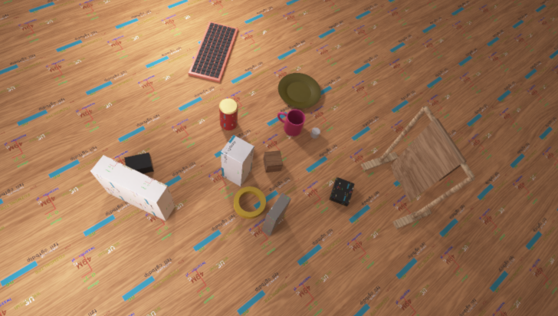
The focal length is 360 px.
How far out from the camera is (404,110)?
1.534 m

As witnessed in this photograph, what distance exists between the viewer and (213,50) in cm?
152.7

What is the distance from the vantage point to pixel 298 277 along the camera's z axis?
3.834ft

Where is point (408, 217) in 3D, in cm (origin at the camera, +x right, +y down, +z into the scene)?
(47.2, 21.7, 129.9)

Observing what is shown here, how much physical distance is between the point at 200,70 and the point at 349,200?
2.575 feet

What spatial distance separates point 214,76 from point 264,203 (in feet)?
1.882

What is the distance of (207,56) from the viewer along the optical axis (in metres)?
1.510

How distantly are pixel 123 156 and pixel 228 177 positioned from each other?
1.224 feet

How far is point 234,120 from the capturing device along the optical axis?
132.5 centimetres

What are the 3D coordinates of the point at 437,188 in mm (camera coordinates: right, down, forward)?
(616, 119, 1383)

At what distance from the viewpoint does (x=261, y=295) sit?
3.708 feet

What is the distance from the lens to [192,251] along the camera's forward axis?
116.5cm

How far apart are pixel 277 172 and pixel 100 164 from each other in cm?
57.6

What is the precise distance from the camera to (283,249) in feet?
3.949

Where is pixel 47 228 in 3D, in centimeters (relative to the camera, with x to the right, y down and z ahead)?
(-72.0, 21.9, 114.5)

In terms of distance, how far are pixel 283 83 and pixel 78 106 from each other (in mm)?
774

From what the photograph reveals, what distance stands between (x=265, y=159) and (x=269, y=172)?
0.060 metres

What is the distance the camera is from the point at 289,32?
5.418 ft
